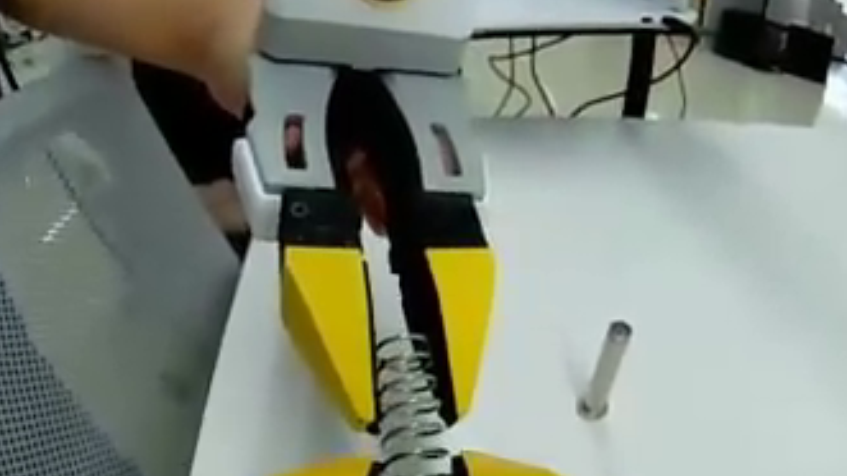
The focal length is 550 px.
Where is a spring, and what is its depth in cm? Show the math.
Position in the image: (418, 464)
Endpoints: (380, 439), (442, 438)
Size in the image = √((442 − 380)² + (439 − 438)²) = 62 px
Physical size ≈ 1.4 cm
Depth = focal length × physical size ÷ size in the image = 550 × 1.4 ÷ 62 = 12.4 cm
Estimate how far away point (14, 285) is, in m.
0.204
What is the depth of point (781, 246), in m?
0.377
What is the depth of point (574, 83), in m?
3.185
